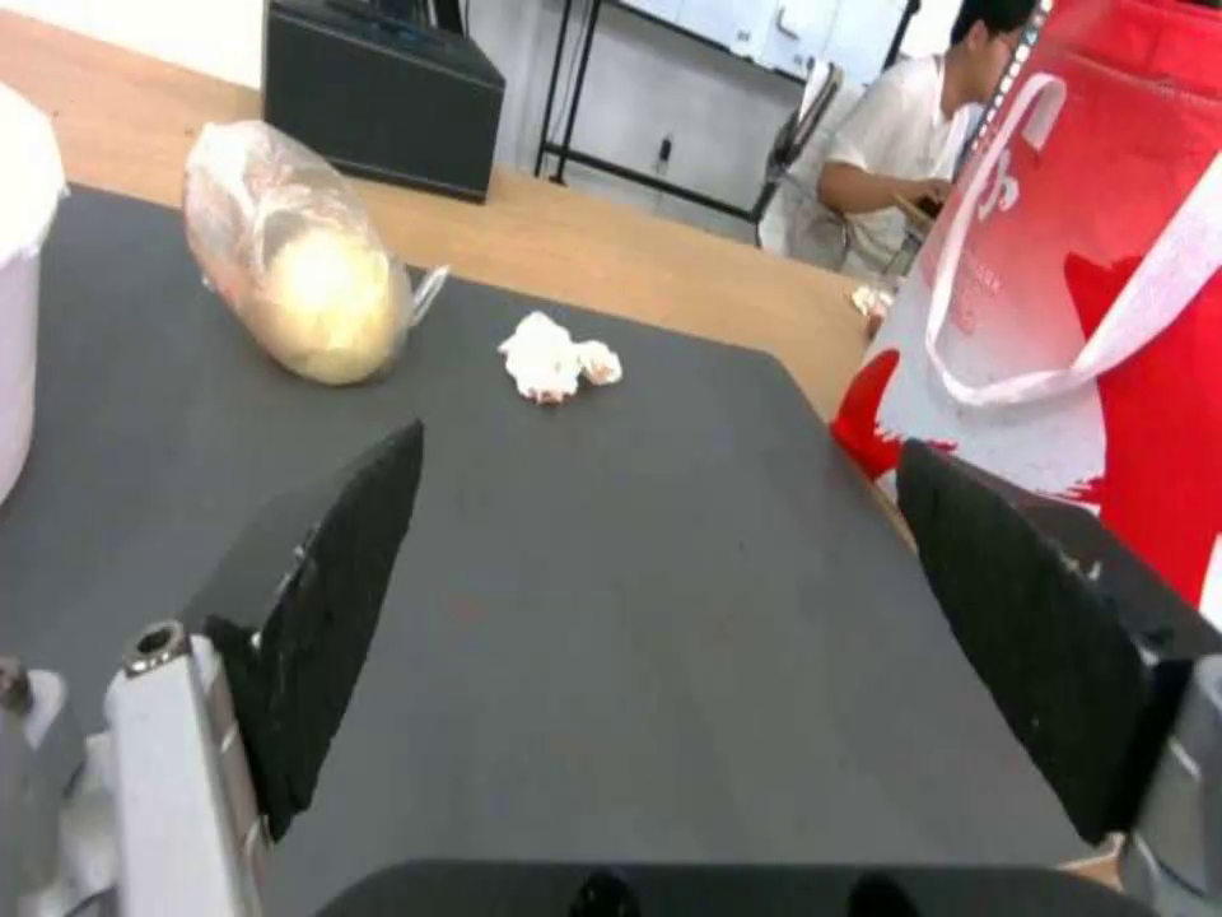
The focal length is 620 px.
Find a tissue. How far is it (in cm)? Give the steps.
Location: (555, 361)
Endpoints: (504, 340), (594, 385)
Size in the image = √((594 − 504)² + (385 − 340)²) = 101 px
Real size ≈ 6.8 cm
Distance = focal length × real size / size in the image = 620 × 6.8 / 101 = 41.7 cm
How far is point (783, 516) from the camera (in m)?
0.421
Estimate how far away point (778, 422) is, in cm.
51.5
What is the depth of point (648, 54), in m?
3.056
